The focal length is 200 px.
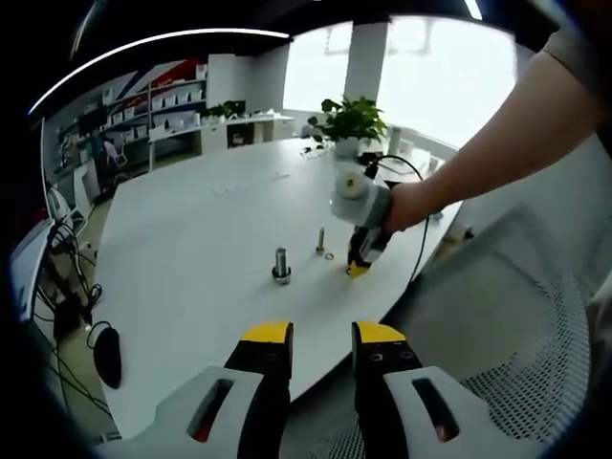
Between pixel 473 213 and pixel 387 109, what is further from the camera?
pixel 387 109

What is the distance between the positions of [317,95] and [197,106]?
3.129 m

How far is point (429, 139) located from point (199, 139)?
3.344m

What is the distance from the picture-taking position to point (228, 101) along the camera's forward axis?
3361 mm

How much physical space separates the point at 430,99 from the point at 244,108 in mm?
3315

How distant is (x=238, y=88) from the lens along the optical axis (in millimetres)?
4042

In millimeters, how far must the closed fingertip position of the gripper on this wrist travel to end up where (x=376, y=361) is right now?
62

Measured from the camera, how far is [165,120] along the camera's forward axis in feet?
10.782

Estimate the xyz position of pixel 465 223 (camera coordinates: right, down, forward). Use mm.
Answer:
(1752, -127, 1999)

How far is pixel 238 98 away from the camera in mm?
4229

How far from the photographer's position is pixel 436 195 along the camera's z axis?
8.93 inches

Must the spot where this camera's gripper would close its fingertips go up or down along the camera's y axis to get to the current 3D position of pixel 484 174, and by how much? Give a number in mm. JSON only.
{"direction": "up", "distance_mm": 122}

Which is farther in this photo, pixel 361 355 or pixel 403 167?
pixel 403 167

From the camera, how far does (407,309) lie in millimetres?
331

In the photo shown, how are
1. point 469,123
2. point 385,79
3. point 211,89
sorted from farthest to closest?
point 211,89 > point 385,79 > point 469,123

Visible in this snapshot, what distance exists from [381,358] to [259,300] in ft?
0.946

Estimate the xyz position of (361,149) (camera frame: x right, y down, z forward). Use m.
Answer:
(0.242, -0.488, 1.091)

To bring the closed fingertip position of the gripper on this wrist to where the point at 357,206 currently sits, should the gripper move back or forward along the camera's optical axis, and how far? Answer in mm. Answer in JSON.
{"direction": "forward", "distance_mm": 139}

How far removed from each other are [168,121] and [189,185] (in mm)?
4900

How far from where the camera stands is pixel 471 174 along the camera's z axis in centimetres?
18.7

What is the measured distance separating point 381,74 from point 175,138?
454.1 centimetres

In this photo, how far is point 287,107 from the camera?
3.798m

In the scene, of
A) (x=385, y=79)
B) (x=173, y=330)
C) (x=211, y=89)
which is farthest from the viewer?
(x=211, y=89)

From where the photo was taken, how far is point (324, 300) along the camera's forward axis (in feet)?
1.103

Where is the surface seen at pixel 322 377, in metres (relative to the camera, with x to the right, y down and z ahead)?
(0.003, 0.197, 0.228)

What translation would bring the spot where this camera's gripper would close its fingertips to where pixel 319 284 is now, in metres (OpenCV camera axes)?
(0.002, 0.043, 0.241)
